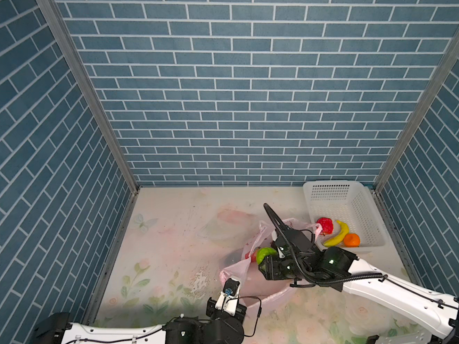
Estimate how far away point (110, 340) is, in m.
0.479
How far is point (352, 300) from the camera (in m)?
0.895
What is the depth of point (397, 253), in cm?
101.8
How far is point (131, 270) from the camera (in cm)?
96.1
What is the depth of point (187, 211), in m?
1.147
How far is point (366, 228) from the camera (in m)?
1.047
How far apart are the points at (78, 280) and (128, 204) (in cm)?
45.9
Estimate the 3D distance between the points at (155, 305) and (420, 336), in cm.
75.9
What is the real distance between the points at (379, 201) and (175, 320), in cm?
110.2
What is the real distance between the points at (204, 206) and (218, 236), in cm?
18.9
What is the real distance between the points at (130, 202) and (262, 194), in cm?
64.5
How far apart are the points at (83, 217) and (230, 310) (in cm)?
63.2
